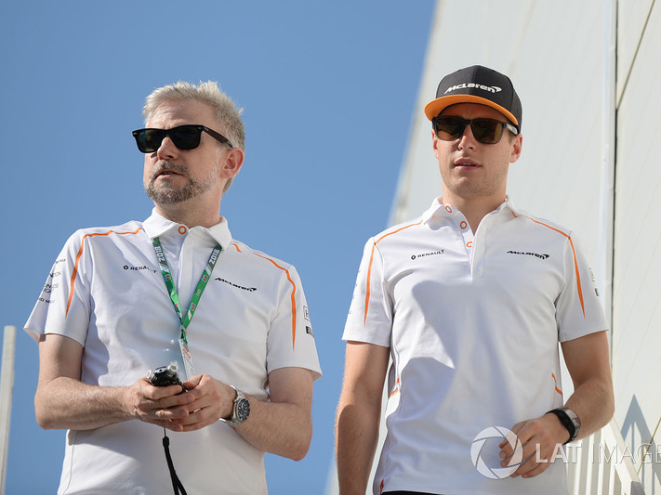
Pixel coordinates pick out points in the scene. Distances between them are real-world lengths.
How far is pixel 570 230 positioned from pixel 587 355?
1.64 ft

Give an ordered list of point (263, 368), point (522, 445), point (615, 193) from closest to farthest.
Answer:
point (522, 445) < point (263, 368) < point (615, 193)

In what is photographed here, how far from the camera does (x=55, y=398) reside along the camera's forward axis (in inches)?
184

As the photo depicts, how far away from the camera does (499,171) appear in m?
5.26

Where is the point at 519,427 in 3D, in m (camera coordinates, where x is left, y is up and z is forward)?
(-0.47, -0.45, 4.52)

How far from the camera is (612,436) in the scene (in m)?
6.28

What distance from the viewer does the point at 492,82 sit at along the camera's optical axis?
5267 millimetres

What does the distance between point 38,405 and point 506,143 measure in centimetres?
154

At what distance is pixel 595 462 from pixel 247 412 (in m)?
2.38

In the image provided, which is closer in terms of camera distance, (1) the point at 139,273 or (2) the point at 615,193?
(1) the point at 139,273

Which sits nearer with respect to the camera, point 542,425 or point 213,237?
point 542,425

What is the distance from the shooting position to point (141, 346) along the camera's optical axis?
16.0 ft

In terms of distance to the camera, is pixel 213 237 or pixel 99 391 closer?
pixel 99 391

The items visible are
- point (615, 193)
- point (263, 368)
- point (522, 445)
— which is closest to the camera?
point (522, 445)

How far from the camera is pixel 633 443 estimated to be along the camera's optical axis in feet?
21.9

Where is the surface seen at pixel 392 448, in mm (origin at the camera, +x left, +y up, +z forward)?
(-160, -517, 4704)

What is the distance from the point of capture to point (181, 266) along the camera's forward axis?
5249 mm

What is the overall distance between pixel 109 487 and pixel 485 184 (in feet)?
4.65

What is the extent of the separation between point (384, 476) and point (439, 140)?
112 cm

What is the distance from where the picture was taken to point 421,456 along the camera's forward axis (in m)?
4.55

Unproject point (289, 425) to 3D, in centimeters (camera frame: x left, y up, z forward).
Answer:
(11, -48, 493)

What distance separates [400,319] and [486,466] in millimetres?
650

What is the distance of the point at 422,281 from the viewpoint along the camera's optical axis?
494 centimetres
